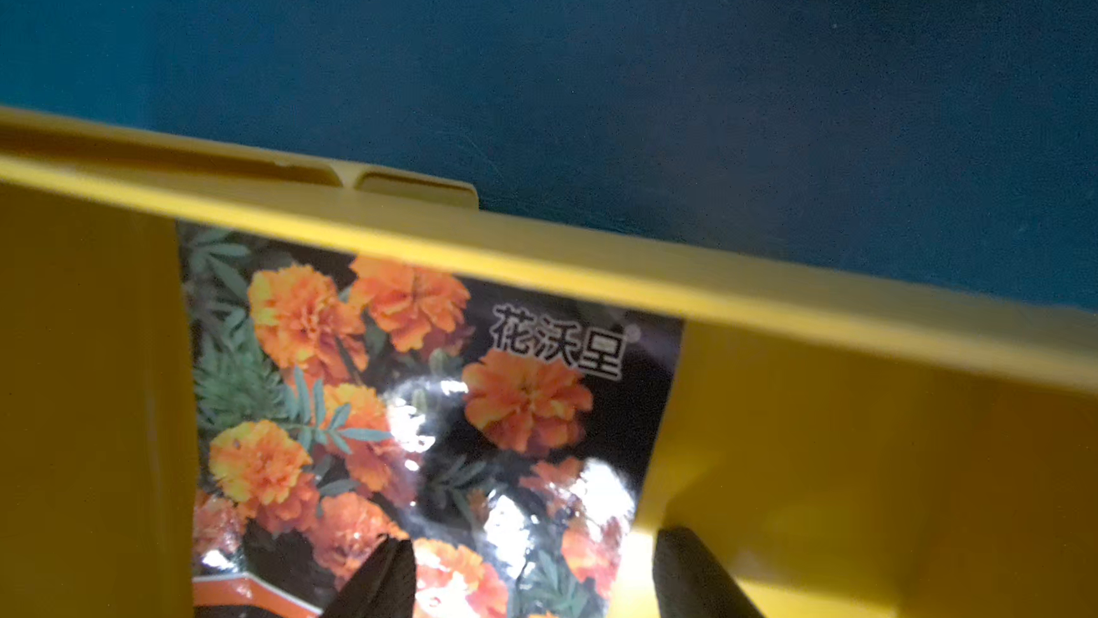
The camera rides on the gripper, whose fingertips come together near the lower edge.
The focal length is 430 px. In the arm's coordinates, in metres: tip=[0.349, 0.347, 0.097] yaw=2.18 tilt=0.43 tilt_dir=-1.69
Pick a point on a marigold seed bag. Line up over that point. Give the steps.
Marigold seed bag: at (415, 393)
Spot straight below the gripper: (558, 542)
Error right in the image ≈ -0.035 m
Error up in the image ≈ 0.033 m
Image right, in the arm's axes = (cos(yaw), sin(yaw)) = (cos(2.18), sin(2.18)) = (-0.572, 0.820)
Image up, in the arm's axes = (-sin(yaw), cos(yaw)) = (-0.820, -0.572)
Move = error right * image right + error up * image up = -0.035 * (-0.572, 0.820) + 0.033 * (-0.820, -0.572) = (-0.007, -0.048) m
New position = tip + move = (0.349, 0.347) + (-0.007, -0.048) = (0.342, 0.299) m
Distance to move = sqrt((-0.007)^2 + (-0.048)^2) = 0.049 m
Lined up already (within 0.02 m)? 0.049 >= 0.02, so no
